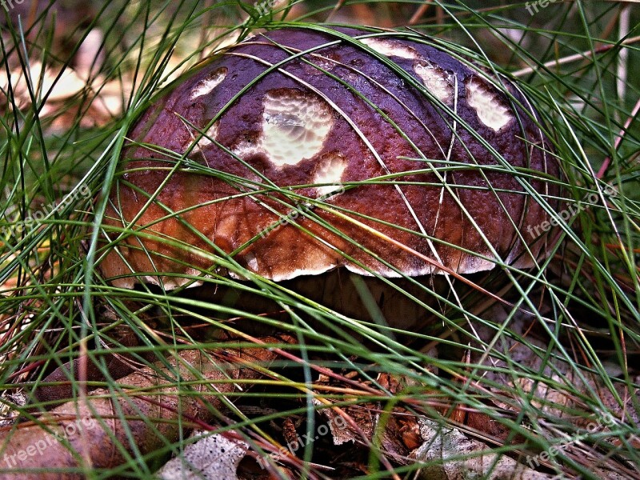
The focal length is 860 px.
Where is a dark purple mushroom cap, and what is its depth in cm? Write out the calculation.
Location: (338, 150)
Opposite edges: (120, 178), (549, 153)
Apparent size = sqrt((549 - 120)^2 + (178 - 153)^2) = 430 px
Physical size ≈ 12.0 cm
Depth = focal length * physical size / apparent size = 860 * 12.0 / 430 = 24.0 cm
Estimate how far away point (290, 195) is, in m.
0.228
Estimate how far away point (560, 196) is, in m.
0.269
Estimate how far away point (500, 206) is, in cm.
24.5
